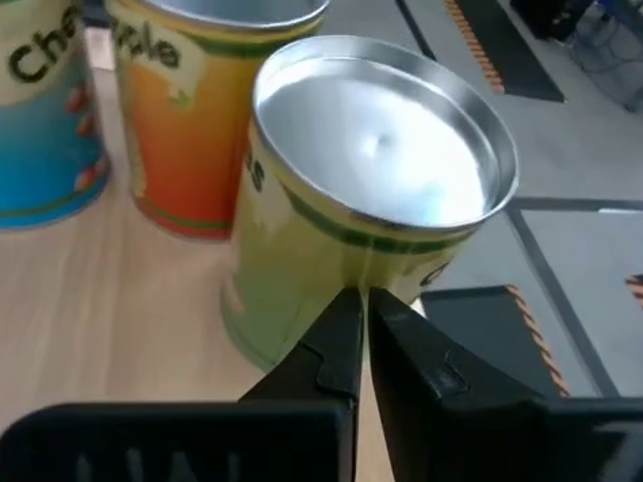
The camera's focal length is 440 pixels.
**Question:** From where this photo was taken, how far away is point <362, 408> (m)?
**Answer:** 0.162

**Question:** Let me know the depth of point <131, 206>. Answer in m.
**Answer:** 0.188

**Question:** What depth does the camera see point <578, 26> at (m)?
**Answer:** 3.104

